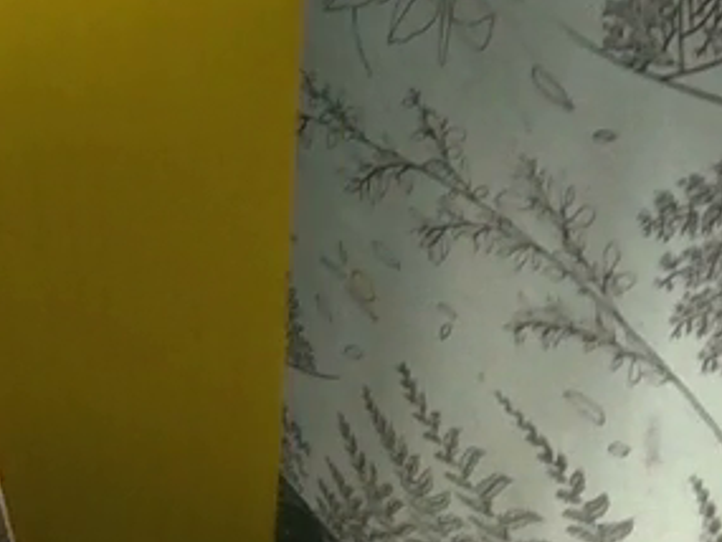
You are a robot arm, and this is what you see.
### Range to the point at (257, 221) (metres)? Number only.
0.073

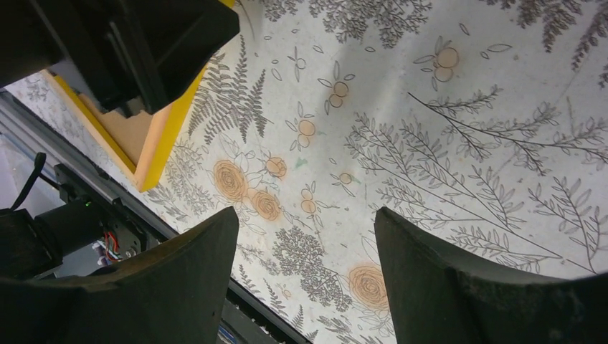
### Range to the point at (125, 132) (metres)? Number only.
0.316

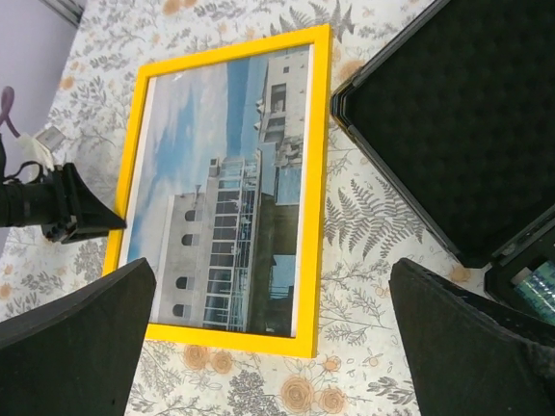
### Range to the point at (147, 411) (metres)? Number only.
0.548

